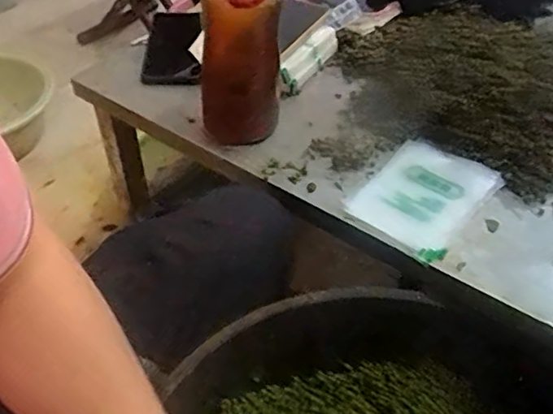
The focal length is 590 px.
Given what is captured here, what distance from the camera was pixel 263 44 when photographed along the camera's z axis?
63.6 cm

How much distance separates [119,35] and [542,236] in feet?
5.166

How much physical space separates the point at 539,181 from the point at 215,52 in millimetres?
376

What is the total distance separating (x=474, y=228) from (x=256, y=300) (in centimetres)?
23.0

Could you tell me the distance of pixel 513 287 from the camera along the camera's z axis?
529mm

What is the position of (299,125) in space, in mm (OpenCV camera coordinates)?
(28, -100, 722)

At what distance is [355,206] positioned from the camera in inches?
24.04

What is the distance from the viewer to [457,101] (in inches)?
26.79

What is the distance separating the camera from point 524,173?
626 mm

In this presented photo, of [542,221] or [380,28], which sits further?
[380,28]

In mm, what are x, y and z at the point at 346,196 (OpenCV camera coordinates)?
(75, -11, 627)

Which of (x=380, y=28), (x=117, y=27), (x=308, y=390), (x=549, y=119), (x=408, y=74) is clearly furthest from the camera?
(x=117, y=27)

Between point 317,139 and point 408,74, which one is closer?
point 317,139

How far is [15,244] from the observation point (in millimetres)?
324

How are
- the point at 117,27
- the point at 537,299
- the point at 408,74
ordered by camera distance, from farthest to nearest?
the point at 117,27, the point at 408,74, the point at 537,299

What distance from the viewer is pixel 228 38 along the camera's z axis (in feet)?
2.097

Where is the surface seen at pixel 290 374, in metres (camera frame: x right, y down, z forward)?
(0.014, 0.166, 0.585)

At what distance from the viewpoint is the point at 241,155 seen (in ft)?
2.225

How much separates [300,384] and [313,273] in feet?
0.368

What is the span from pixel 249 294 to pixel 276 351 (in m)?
0.092

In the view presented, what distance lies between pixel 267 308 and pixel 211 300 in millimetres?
57

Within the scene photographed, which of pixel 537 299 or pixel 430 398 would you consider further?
pixel 430 398

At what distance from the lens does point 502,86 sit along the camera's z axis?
2.183 feet
